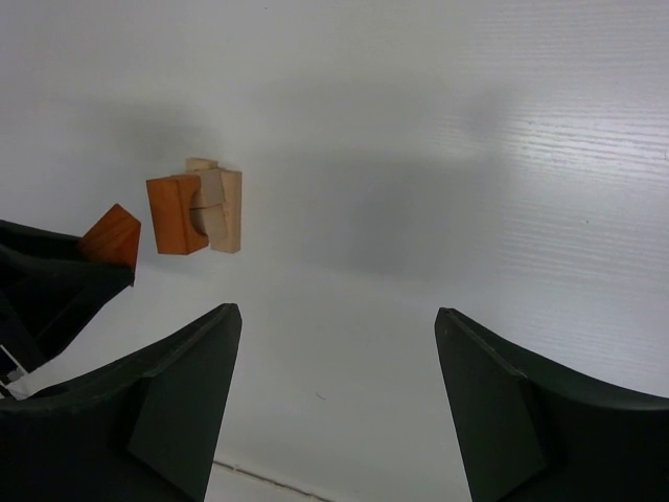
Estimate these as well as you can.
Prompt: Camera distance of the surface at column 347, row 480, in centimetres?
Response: Its depth is about 42.9 centimetres.

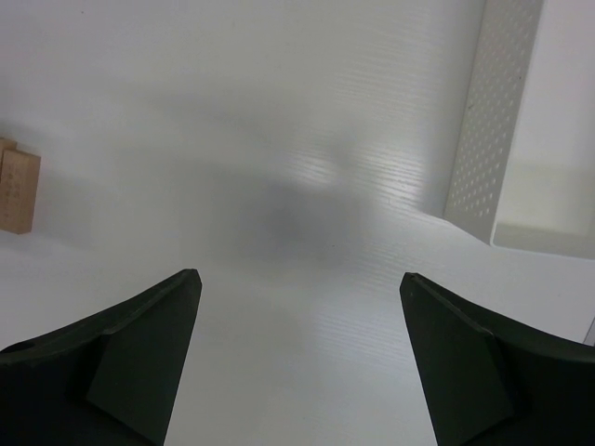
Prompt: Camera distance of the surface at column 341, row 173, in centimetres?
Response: Its depth is about 31.0 centimetres.

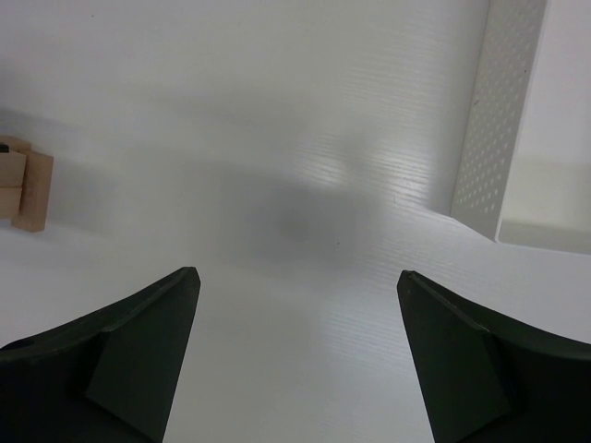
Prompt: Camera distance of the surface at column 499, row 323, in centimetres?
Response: Its depth is about 8.8 centimetres.

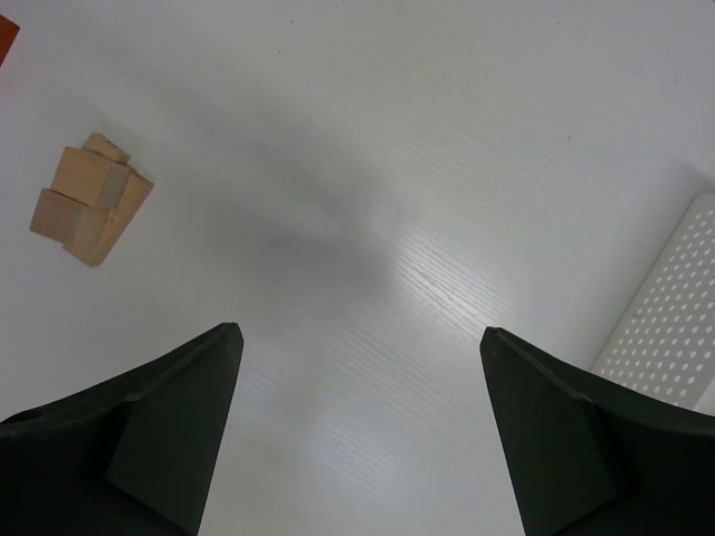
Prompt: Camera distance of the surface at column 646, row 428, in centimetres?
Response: Its depth is about 6.4 centimetres.

